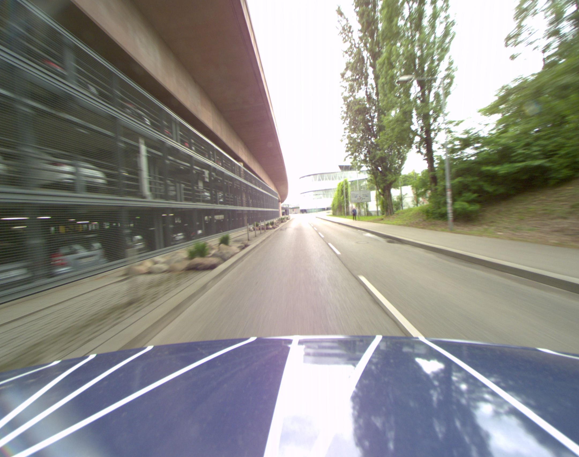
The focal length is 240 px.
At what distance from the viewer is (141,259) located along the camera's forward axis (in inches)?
318

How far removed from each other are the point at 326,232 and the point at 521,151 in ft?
41.1

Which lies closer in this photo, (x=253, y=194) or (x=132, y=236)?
(x=132, y=236)

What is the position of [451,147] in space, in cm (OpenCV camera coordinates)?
(991, -497, 1429)

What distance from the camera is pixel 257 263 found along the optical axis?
27.7 ft

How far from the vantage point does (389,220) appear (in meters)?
25.0

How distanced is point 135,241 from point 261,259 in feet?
13.4

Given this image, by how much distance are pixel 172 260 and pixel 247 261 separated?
97.8 inches

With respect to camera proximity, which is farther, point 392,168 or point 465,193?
point 392,168

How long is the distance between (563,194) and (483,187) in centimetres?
355

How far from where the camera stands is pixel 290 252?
10432 mm

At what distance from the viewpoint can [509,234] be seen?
418 inches

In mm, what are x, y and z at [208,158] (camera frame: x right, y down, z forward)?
(-4792, -4131, 14388)

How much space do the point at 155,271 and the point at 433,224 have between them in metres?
16.4

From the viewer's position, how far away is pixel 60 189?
6543 millimetres

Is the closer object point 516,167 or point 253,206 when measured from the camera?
point 516,167

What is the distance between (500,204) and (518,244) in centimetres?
671

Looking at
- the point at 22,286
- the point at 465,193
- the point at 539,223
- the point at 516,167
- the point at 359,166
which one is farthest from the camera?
the point at 359,166

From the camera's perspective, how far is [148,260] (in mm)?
8488

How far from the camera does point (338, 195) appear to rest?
2313 inches

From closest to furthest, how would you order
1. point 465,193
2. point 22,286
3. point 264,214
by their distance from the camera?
point 22,286
point 465,193
point 264,214

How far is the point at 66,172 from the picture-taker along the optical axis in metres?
5.87

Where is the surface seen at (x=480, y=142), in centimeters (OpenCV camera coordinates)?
(1146, -513, 1399)
